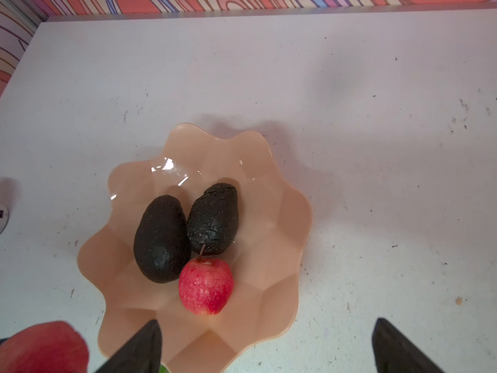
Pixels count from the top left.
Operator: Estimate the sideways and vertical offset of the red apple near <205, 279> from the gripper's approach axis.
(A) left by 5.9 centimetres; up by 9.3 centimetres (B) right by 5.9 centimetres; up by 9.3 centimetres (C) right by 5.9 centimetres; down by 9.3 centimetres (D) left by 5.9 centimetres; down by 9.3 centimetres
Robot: (D) left by 5.9 centimetres; down by 9.3 centimetres
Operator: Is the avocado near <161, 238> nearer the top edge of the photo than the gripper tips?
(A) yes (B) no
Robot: (A) yes
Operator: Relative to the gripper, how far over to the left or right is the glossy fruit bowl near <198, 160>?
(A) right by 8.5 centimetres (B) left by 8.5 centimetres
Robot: (B) left by 8.5 centimetres
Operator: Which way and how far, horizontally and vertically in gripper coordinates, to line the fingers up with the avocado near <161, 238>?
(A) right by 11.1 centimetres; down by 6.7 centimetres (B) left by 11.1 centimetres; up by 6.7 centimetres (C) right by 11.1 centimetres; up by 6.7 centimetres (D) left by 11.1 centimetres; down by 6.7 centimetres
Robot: (D) left by 11.1 centimetres; down by 6.7 centimetres
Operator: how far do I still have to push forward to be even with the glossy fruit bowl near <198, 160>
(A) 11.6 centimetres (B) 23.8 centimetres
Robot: (B) 23.8 centimetres
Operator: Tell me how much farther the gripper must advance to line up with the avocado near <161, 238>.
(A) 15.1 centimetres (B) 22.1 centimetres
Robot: (A) 15.1 centimetres
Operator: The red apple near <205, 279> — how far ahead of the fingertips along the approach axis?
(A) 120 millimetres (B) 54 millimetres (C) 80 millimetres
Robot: (A) 120 millimetres
